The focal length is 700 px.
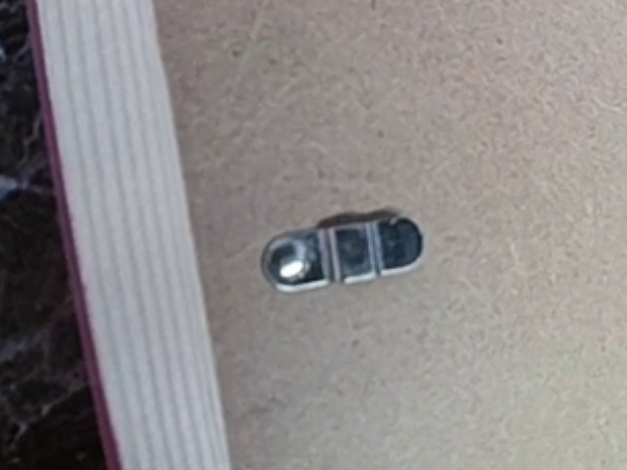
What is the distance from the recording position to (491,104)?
0.377 feet

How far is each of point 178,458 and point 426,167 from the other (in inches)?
2.27

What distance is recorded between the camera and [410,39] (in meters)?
0.108

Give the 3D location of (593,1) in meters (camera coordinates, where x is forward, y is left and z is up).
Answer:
(0.125, -0.056, 0.044)

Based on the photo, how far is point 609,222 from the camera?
0.419 feet

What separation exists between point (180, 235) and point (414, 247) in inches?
1.52

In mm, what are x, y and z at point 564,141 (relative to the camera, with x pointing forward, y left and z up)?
(122, -46, 16)

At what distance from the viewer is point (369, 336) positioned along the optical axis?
10.7 cm

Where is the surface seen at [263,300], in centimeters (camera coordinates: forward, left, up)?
(10.0, 0.7, -0.9)

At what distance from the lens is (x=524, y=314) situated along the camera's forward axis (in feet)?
0.391

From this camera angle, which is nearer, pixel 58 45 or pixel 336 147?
pixel 58 45

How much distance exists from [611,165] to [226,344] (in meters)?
0.082

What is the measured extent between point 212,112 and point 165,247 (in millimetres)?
21

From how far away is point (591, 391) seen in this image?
0.128 m

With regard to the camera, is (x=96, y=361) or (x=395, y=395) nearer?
(x=96, y=361)

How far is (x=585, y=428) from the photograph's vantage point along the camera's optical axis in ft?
0.420

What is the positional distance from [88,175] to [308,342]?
4.0 cm

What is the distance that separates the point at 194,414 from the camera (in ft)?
0.297

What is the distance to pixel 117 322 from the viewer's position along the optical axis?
8.7 cm

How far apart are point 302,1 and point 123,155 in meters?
0.037
